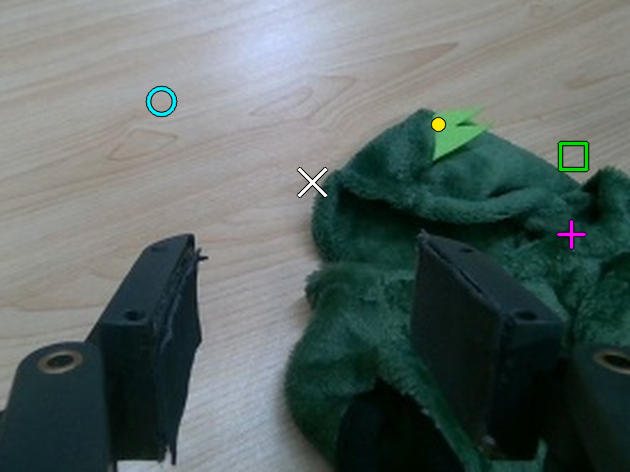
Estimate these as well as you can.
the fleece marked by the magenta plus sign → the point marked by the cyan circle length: 17.9 centimeters.
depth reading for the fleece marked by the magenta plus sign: 19.1 centimeters.
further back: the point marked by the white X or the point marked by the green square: The point marked by the green square.
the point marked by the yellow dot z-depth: 21.9 centimeters.
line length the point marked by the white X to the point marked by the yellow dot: 5.8 centimeters.
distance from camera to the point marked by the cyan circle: 22.8 centimeters.
